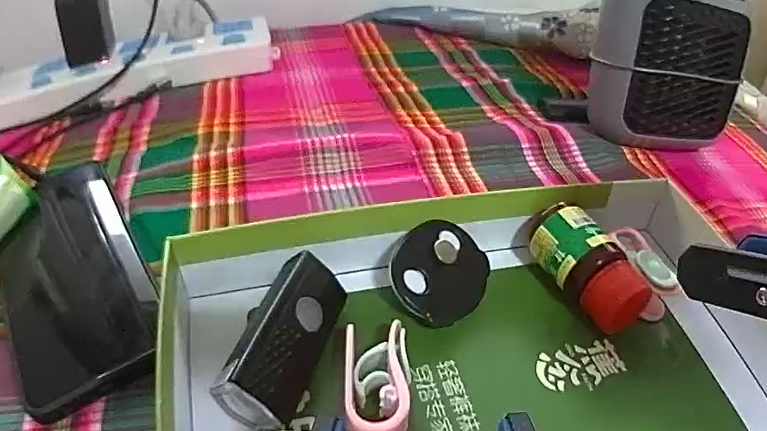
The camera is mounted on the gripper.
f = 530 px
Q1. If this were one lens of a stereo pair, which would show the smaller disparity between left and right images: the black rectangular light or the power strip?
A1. the power strip

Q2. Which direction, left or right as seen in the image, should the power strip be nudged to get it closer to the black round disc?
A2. right

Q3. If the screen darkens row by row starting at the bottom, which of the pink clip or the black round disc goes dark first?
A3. the pink clip

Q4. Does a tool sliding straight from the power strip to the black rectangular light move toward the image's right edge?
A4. yes

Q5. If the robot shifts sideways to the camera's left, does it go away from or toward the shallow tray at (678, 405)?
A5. away from

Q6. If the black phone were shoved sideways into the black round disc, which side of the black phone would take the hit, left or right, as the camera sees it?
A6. right

